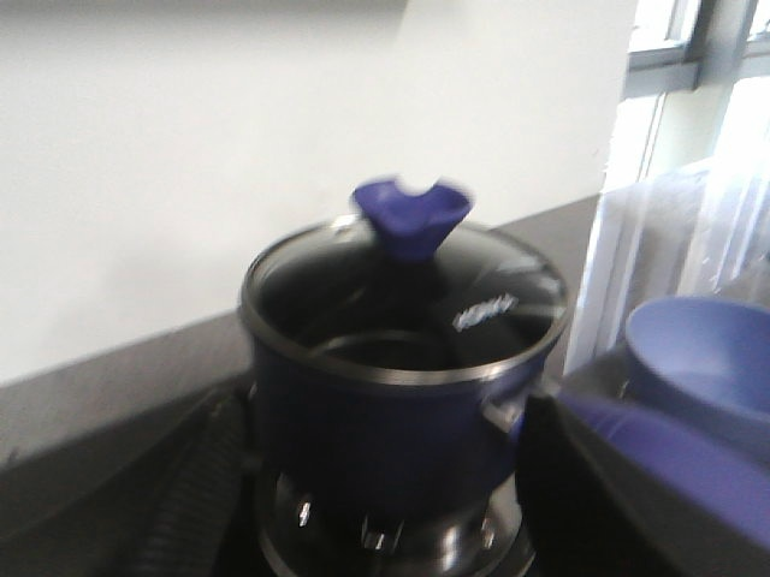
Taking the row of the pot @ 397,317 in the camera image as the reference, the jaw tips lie below it.
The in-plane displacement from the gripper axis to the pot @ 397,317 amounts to 0.8 cm right and 4.4 cm down.
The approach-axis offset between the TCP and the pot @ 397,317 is 14.3 cm.
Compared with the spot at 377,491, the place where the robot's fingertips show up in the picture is higher.
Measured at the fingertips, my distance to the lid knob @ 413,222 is 18.5 cm.
